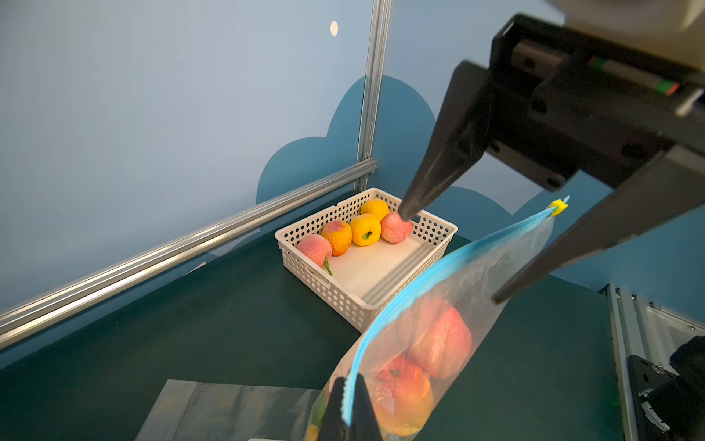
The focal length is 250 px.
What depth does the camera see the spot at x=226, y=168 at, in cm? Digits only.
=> 48.2
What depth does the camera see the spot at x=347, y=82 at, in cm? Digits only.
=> 62.4
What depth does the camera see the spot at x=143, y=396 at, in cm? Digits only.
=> 31.5
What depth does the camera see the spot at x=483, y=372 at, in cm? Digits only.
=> 38.9
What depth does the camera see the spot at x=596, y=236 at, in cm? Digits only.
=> 10.4
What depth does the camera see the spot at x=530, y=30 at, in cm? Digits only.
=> 11.7
